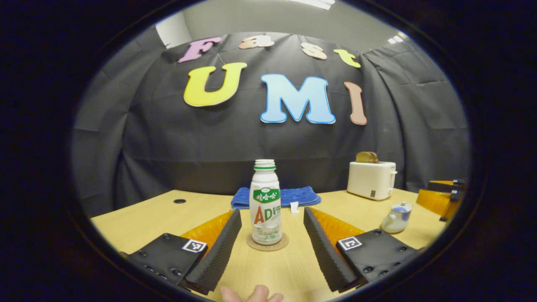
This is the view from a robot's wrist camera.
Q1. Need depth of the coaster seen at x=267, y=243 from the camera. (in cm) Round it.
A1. 22 cm

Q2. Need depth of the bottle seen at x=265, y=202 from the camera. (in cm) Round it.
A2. 22 cm

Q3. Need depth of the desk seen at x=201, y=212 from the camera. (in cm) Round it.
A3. 39 cm

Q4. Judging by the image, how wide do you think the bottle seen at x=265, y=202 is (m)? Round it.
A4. 0.06 m

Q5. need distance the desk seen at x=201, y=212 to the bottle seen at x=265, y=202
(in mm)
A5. 321 mm

